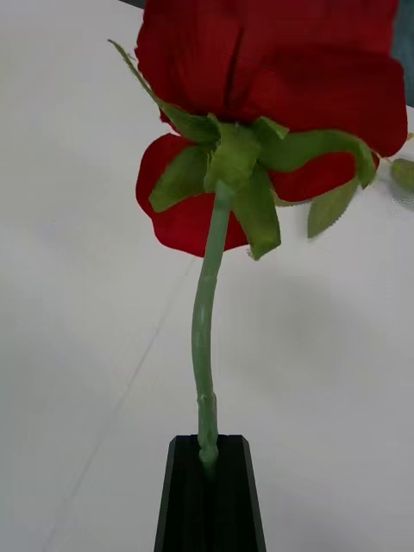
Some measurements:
- If I'm looking through this camera, how far away is the surface at (28, 174)? No need to be exact.
- 33 centimeters
- Guess how far the surface at (185, 317) is from the lens. No need to be exact.
- 29 centimeters
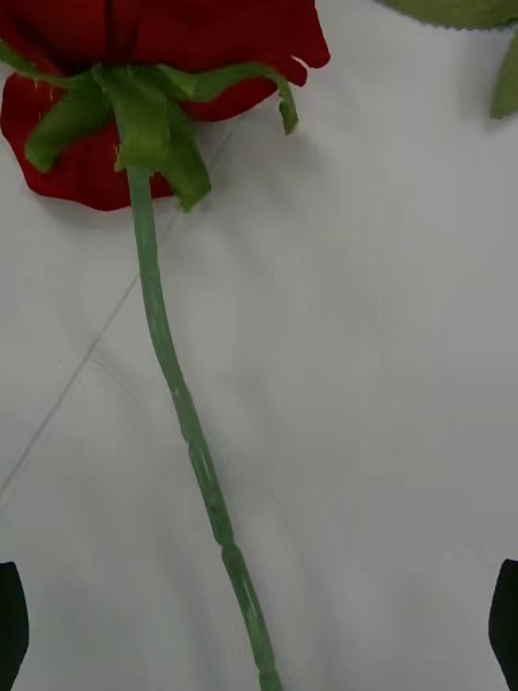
- If I'm looking through this camera, how far away is the surface at (319, 308)? No need to be exact.
- 16 centimeters
- Guess how far the surface at (7, 317) is from the lens. No need to be exact.
- 15 centimeters
